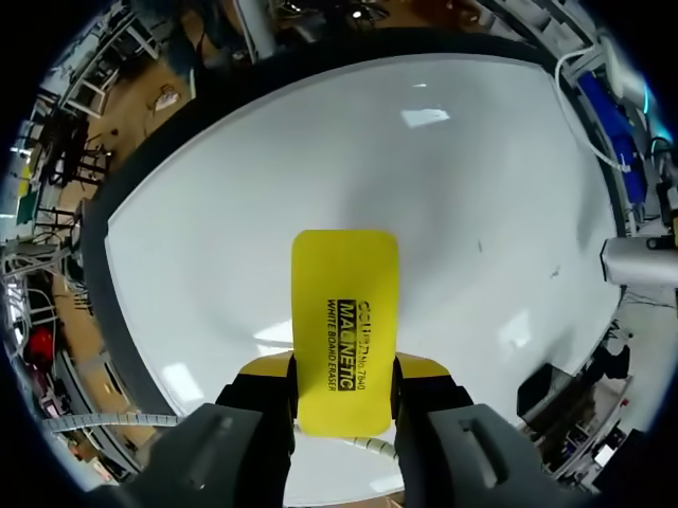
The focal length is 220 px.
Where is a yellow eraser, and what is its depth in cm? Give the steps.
Pixel: (344, 270)
Edge pixels: (293, 333), (395, 333)
Span in pixels = 395 - 293 = 102 px
Physical span ~ 4.3 cm
Distance = focal length * physical span / span in pixels = 220 * 4.3 / 102 = 9.3 cm
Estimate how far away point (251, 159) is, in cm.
19.1
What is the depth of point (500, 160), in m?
0.188
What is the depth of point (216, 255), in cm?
19.4
